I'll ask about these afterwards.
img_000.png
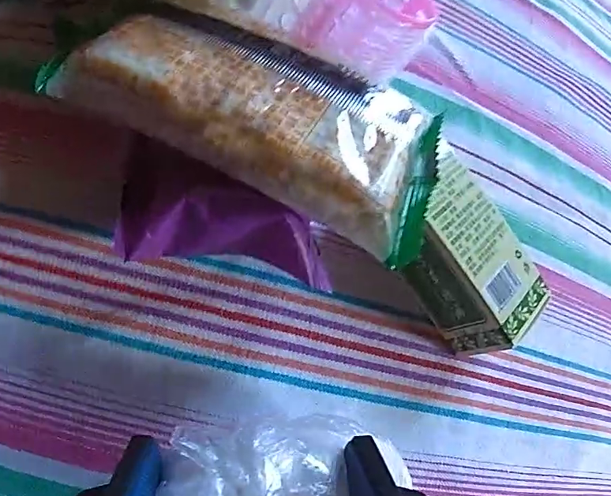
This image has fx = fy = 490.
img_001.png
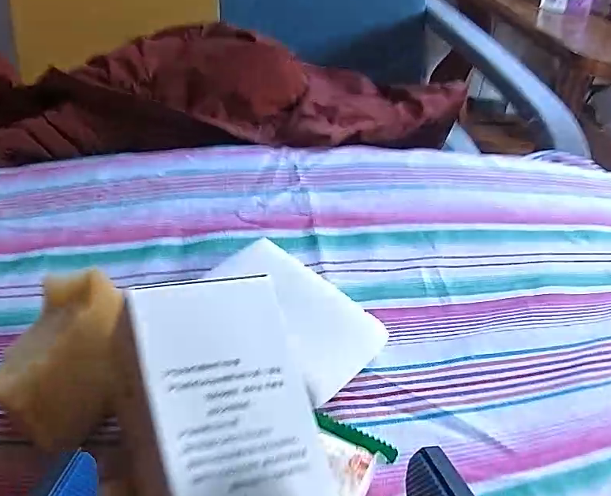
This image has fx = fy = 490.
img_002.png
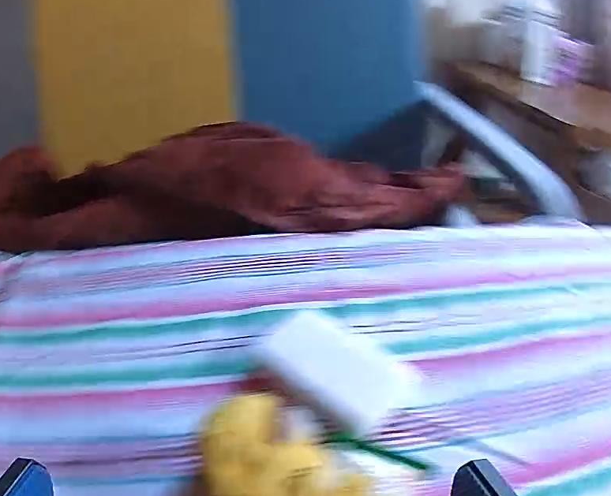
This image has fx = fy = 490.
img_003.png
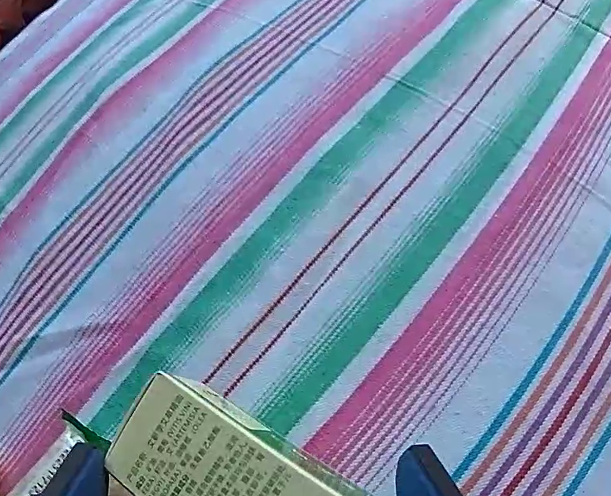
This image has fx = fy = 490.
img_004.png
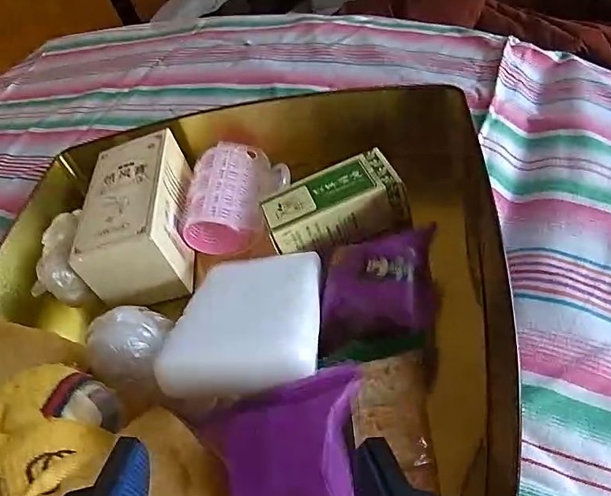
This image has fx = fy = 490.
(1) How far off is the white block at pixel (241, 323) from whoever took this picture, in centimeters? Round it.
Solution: Roughly 18 centimeters.
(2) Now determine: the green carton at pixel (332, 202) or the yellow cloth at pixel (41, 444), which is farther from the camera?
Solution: The farther one is the green carton.
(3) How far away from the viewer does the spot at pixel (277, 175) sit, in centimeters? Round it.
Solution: It's about 27 centimeters away.
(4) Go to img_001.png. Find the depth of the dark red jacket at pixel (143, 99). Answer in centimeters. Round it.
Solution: 43 centimeters, roughly.
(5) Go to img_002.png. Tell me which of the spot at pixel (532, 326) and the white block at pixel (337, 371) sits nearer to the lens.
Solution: The white block at pixel (337, 371) is in front.
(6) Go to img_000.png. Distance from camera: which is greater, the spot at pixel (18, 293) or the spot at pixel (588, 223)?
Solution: It would be the spot at pixel (588, 223).
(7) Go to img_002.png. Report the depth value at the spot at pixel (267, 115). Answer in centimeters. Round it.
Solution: It's about 90 centimeters away.
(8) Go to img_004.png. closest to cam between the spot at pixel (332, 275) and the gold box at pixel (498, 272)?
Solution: That's the gold box at pixel (498, 272).
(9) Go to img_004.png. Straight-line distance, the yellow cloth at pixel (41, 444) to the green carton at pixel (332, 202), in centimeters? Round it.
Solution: Roughly 17 centimeters.
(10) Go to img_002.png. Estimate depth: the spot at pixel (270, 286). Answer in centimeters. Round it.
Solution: Somewhere near 39 centimeters.
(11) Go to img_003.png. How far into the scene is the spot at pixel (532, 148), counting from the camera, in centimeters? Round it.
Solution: Approximately 16 centimeters.
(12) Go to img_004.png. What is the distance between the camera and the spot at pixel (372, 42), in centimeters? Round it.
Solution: I'd say 40 centimeters.
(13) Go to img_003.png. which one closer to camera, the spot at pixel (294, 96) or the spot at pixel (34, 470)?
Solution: the spot at pixel (34, 470)
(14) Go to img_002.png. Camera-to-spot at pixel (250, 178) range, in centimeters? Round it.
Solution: Somewhere near 54 centimeters.
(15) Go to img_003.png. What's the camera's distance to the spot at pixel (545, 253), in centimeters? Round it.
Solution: The camera is 15 centimeters from the spot at pixel (545, 253).
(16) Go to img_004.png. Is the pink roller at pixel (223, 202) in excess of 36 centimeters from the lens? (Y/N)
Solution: N
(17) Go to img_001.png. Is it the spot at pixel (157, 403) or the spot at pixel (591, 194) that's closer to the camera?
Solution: Going with the spot at pixel (157, 403).
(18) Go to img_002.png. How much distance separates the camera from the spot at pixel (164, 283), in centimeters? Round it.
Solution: 39 centimeters or so.
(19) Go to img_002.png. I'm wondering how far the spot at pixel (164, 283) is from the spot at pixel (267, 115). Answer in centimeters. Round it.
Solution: roughly 58 centimeters
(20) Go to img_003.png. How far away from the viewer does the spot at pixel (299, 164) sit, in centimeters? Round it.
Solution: 18 centimeters.
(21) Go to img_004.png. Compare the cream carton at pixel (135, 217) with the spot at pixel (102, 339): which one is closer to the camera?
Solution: The spot at pixel (102, 339) is nearer the lens.
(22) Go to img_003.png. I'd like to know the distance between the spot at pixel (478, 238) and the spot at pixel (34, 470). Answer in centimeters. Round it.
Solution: Just about 18 centimeters.
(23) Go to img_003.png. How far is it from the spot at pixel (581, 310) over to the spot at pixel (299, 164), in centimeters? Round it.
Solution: I'd say 11 centimeters.
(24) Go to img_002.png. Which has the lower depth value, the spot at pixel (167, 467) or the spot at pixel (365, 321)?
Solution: Closer: the spot at pixel (167, 467)
